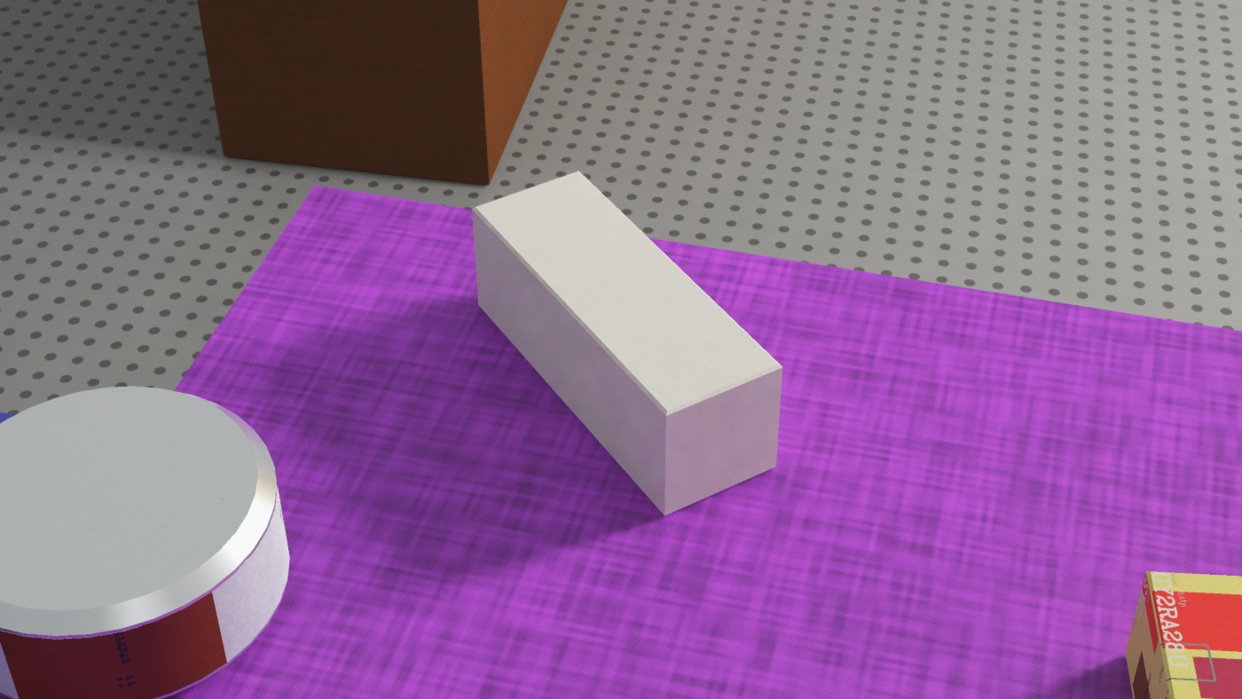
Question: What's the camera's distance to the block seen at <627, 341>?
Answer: 49.1 cm.

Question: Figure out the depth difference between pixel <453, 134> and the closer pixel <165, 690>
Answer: 128.2 cm.

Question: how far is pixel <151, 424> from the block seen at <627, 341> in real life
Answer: 12.4 cm.

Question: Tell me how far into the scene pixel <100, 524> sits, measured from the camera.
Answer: 44.3 cm.

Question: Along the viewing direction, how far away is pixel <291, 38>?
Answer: 168.9 cm.

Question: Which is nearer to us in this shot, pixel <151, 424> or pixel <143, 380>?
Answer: Pixel <151, 424>.

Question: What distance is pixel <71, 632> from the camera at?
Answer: 42.2 cm.

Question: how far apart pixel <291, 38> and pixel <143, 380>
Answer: 35.3 cm.

